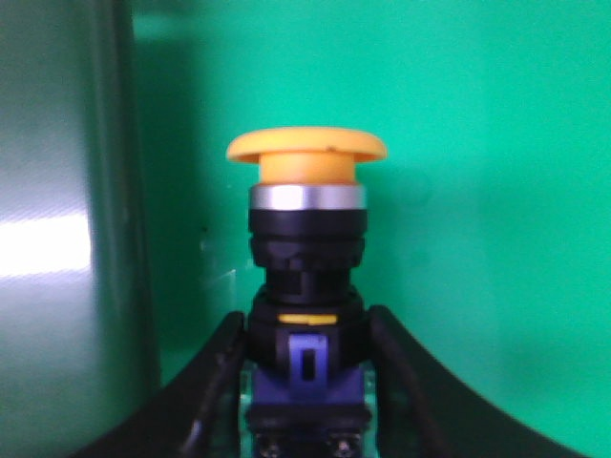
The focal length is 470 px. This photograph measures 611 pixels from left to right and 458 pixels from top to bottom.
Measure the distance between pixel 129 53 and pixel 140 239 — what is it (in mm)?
50

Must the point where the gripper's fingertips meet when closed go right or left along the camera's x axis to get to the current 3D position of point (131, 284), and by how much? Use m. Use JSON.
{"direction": "left", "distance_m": 0.046}

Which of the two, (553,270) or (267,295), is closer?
(267,295)

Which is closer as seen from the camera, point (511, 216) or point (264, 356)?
point (264, 356)

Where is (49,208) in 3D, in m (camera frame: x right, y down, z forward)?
(-0.062, -0.003, 0.112)

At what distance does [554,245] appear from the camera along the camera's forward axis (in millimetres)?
175

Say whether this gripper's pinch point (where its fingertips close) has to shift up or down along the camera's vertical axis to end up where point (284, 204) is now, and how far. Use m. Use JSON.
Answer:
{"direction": "up", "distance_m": 0.035}

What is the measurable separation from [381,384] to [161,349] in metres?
0.086

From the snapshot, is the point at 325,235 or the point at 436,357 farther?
the point at 436,357

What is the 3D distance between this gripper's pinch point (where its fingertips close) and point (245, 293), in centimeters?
4.8

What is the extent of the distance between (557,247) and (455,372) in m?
0.060

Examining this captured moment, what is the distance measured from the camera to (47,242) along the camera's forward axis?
0.366 ft

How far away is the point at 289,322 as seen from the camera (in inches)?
3.83

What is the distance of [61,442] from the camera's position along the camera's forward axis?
110 mm

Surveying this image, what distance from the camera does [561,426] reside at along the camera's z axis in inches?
6.74

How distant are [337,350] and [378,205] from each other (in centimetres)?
8.0

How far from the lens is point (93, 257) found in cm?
11.3

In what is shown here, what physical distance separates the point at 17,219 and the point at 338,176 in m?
0.076

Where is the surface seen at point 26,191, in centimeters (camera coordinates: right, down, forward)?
(-6.7, -0.7, 11.1)

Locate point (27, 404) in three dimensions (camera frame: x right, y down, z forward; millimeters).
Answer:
(-65, 42, 108)

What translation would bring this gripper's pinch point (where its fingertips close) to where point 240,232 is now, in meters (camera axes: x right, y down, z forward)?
(-0.024, -0.027, 0.043)

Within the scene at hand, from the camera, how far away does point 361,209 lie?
0.102m

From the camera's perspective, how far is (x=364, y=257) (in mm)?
165

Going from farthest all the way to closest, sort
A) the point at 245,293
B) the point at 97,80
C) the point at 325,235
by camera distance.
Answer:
the point at 245,293 > the point at 97,80 > the point at 325,235

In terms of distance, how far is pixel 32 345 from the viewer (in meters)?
0.109

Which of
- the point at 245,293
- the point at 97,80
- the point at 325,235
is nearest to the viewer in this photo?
the point at 325,235

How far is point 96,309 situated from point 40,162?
3.8cm
